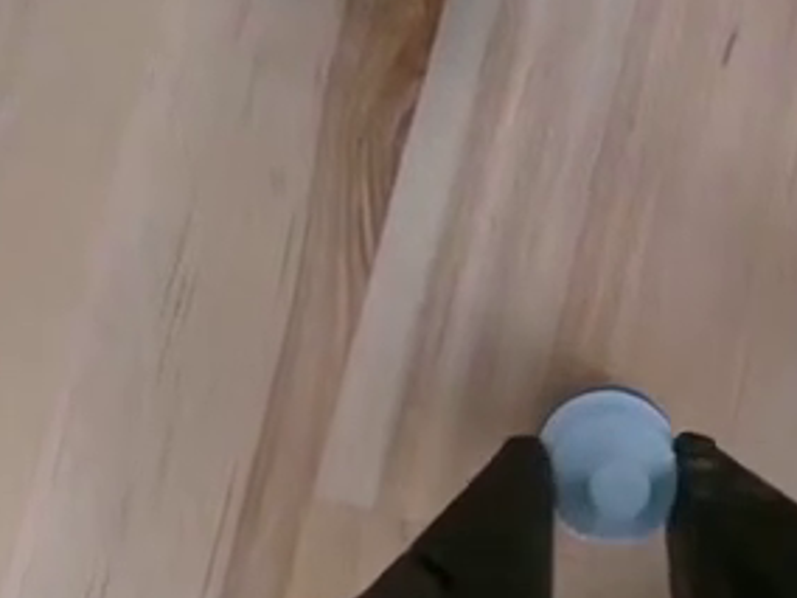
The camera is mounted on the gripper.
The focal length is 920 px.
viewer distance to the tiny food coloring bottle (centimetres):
9
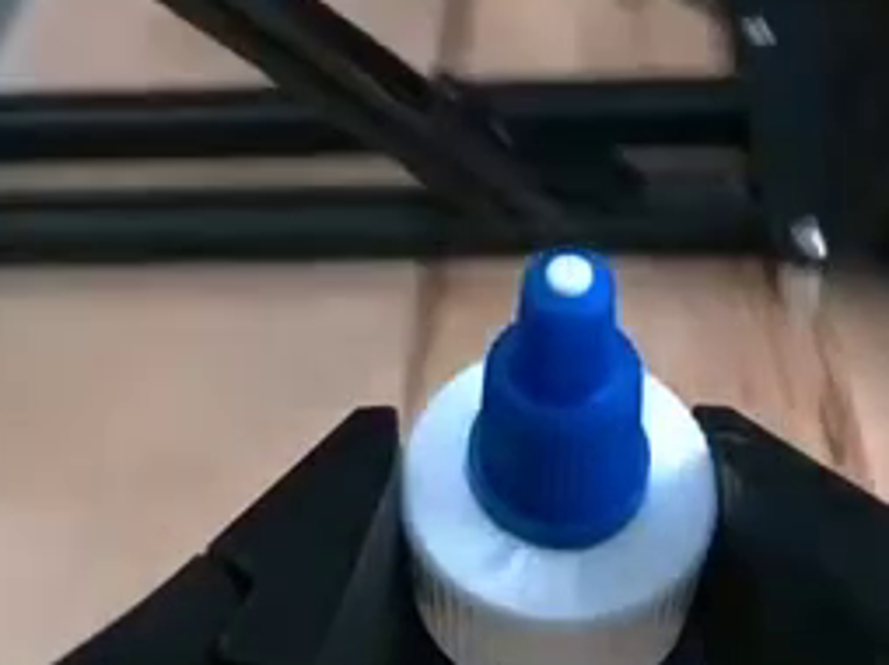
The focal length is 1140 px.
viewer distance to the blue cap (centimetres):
8
